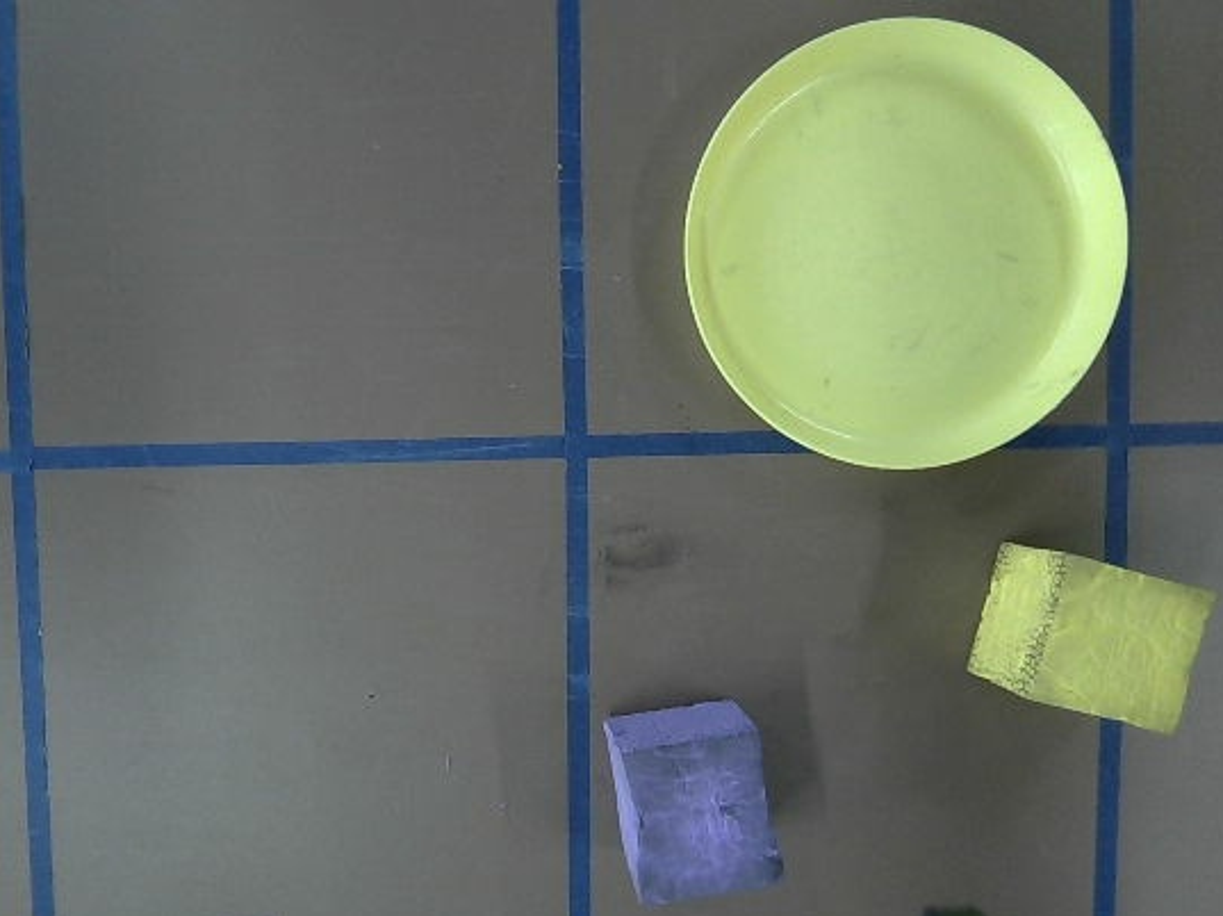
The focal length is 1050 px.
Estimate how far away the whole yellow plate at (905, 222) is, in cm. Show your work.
True span ≈ 18.1 cm
Edge pixels: (686, 242), (1126, 242)
Span in the image = 1126 - 686 = 440 px
Distance = focal length × true span / span in the image = 1050 × 18.1 / 440 = 43.2 cm
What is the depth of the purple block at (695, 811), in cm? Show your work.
True span ≈ 7.7 cm
Edge pixels: (678, 708), (710, 895)
Span in the image = √((710 - 678)² + (895 - 708)²) = 190 px
Distance = focal length × true span / span in the image = 1050 × 7.7 / 190 = 42.6 cm
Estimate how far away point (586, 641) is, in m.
0.464
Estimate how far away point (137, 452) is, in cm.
45.8
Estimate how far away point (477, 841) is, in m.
0.471
